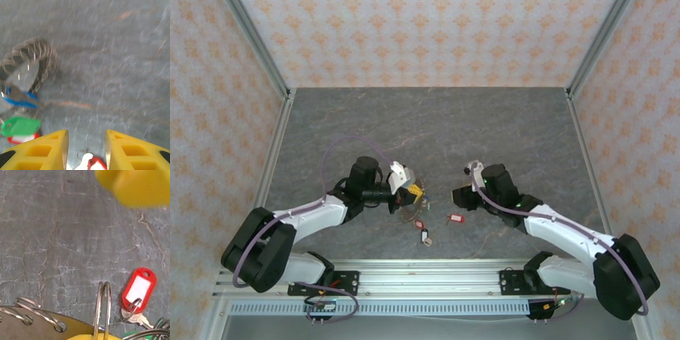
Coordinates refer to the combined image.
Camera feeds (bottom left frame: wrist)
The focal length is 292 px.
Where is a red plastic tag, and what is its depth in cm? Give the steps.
Pixel: (138, 287)
Edge pixels: (124, 286), (150, 296)
Apparent size = sqrt((150 - 124)^2 + (296 - 286)^2) = 28 px
True size ≈ 2.3 cm
Depth = focal length * true size / apparent size = 292 * 2.3 / 28 = 24.0 cm
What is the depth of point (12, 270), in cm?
24.3
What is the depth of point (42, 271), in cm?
24.7
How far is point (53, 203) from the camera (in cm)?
30.1
